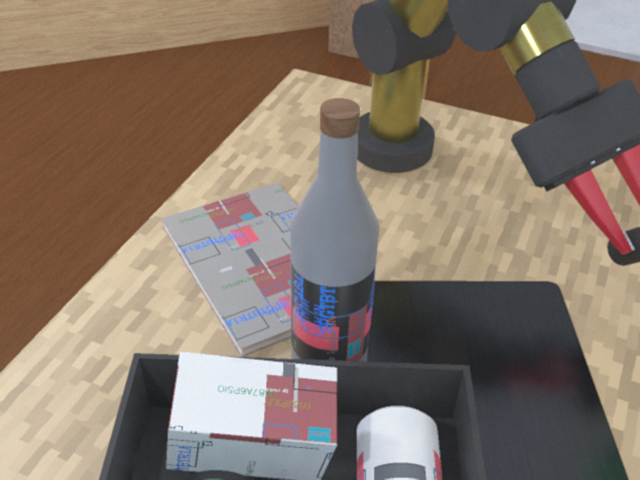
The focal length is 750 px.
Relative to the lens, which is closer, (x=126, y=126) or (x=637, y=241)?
(x=637, y=241)

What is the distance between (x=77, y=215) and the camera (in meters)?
2.31

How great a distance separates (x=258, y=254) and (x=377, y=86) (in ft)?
0.91

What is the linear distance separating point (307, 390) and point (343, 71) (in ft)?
8.38

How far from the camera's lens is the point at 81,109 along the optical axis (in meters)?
2.76

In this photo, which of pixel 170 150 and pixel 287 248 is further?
pixel 170 150

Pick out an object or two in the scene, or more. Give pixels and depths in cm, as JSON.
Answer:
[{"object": "book", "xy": [241, 262], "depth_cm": 85.3}]

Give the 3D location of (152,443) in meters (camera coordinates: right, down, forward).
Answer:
(-0.153, 0.186, 0.685)

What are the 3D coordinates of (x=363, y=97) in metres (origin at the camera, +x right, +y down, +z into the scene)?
(0.067, -0.220, 1.157)

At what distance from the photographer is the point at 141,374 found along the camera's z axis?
68.0 centimetres

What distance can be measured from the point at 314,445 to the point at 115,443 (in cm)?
16.4

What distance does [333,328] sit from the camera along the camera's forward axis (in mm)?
669

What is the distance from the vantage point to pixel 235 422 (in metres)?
0.56

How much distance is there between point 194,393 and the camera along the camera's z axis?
1.869 ft

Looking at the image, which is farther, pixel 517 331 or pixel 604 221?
pixel 517 331

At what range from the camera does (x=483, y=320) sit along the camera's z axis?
31.97 inches

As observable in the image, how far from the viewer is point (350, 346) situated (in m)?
0.69

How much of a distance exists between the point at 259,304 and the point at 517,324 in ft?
0.91
